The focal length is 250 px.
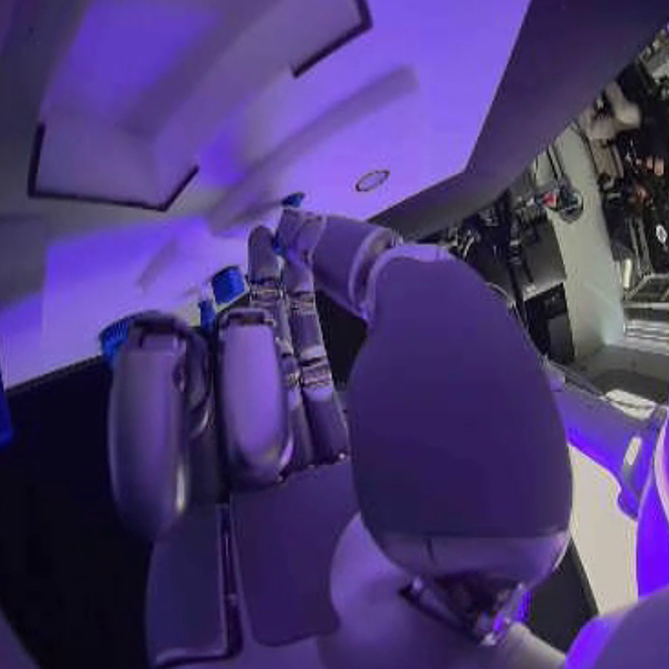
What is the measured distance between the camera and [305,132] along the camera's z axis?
3.24 inches

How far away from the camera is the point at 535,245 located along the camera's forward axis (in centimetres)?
102.4

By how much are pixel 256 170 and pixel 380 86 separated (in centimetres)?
5.7

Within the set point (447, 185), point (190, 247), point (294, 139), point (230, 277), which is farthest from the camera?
point (447, 185)

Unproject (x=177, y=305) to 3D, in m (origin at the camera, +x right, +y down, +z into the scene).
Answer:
(-0.145, -0.020, 0.201)

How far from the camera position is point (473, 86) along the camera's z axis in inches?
3.27

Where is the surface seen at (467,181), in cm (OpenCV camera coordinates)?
(15.9, -14.8, 24.5)

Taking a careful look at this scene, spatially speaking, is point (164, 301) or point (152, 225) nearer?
point (152, 225)

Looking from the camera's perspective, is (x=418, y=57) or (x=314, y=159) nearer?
(x=418, y=57)

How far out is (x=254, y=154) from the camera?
0.082m

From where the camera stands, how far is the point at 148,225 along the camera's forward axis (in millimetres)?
88

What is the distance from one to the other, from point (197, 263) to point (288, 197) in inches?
2.92

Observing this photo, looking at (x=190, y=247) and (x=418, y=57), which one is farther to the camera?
(x=190, y=247)

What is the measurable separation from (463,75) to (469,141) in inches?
3.23

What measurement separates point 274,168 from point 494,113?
0.469 ft

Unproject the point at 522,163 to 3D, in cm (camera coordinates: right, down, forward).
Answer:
(25.0, -18.4, 23.5)

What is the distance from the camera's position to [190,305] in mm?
219

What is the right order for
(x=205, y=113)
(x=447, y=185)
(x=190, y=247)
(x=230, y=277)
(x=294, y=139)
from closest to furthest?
(x=205, y=113), (x=294, y=139), (x=190, y=247), (x=230, y=277), (x=447, y=185)

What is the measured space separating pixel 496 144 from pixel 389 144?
0.138 m

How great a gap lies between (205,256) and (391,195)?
0.504 ft

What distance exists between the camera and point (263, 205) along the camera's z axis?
0.118m

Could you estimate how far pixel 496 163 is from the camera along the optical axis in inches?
8.28

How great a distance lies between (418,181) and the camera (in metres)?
0.187
